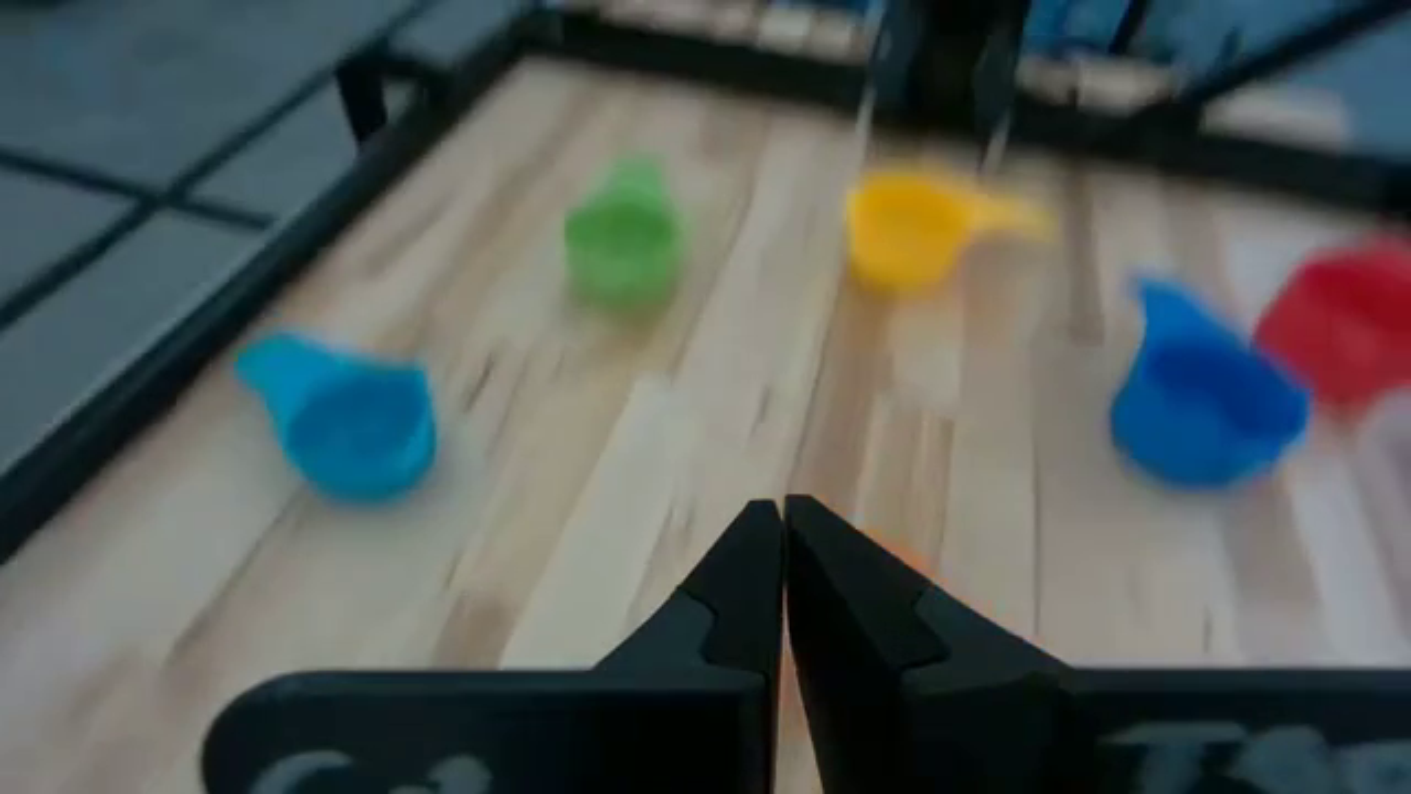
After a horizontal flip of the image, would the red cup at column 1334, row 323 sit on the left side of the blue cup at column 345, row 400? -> Yes
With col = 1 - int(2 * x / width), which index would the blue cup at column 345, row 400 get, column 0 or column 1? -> Column 1
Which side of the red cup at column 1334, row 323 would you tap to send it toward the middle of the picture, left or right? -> Right
